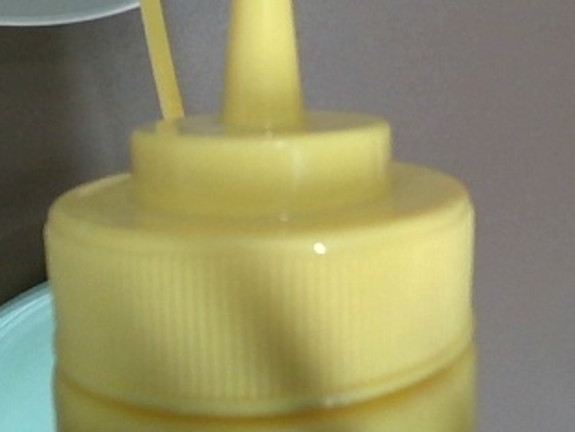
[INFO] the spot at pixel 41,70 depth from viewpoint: 10 in.
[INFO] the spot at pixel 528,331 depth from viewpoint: 17 in.
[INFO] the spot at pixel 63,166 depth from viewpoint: 11 in.
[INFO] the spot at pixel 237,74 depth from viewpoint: 4 in.
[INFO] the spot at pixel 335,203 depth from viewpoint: 4 in.
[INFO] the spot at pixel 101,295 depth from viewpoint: 3 in.
